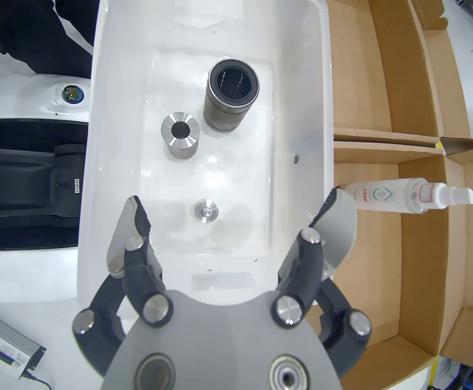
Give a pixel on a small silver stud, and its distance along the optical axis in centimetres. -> (206, 211), 22.7 centimetres
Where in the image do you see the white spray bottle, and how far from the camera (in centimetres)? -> (399, 195), 18.2 centimetres
